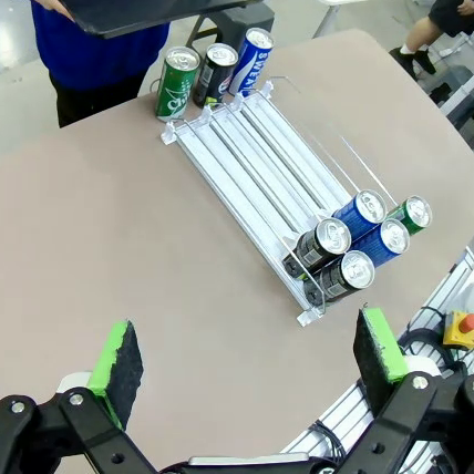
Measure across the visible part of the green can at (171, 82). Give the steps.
Actual size ≈ 4.9 cm
Edge pixels: (161, 79), (191, 89)
Apparent size = √((191 - 161)² + (89 - 79)²) = 32 px
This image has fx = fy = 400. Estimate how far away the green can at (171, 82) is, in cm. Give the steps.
Distance from the camera = focal length × actual size / apparent size = 400 × 4.9 / 32 = 61.3 cm
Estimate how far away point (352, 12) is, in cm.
257.7
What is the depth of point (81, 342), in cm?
49.1
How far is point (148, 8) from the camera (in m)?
0.58
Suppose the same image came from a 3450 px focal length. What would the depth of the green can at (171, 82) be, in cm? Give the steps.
Distance from the camera = focal length × actual size / apparent size = 3450 × 4.9 / 32 = 528.3 cm
